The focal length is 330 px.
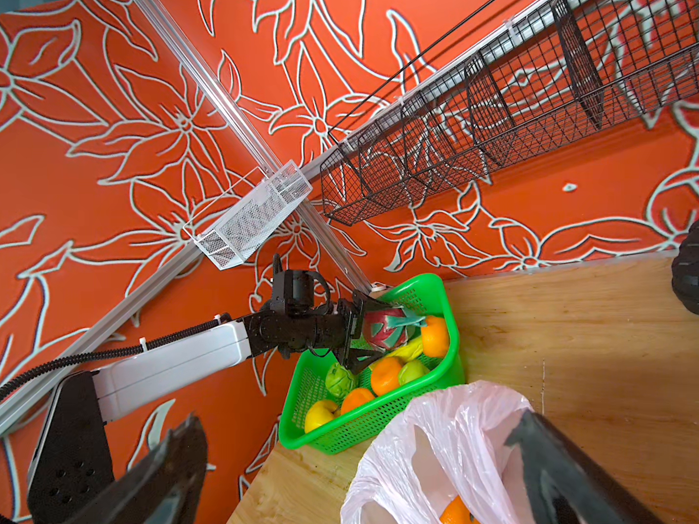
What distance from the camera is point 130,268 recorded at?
68.1 centimetres

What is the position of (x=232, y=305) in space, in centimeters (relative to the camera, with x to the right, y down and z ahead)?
(-27.6, 9.3, 79.9)

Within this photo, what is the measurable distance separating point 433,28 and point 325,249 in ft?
2.034

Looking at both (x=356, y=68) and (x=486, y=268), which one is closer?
(x=356, y=68)

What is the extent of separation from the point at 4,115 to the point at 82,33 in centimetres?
22.3

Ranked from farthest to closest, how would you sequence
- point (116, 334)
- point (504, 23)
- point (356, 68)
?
point (116, 334) → point (356, 68) → point (504, 23)

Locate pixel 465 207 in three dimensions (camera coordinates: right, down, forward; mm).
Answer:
(243, -108, 665)

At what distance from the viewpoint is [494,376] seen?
1.727 feet

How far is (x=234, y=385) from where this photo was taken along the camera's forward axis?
77.9 centimetres

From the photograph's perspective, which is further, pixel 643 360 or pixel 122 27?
pixel 122 27

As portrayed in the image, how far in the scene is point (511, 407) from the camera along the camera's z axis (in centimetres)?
24.4

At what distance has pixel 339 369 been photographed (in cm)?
70.0

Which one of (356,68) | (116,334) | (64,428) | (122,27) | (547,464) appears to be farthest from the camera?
(122,27)

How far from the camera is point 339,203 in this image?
853mm

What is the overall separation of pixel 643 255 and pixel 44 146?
3.488 ft

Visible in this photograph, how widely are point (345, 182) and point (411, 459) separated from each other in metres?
0.615

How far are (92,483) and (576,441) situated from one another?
1.719 feet

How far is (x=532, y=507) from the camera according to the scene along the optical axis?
0.090 meters

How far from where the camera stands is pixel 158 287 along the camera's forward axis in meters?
0.694

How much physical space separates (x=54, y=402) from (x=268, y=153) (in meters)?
0.667

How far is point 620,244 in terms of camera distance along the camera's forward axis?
1.768 ft

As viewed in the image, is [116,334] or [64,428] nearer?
[64,428]

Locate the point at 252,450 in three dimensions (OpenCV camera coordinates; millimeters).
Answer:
(-222, 402, 786)
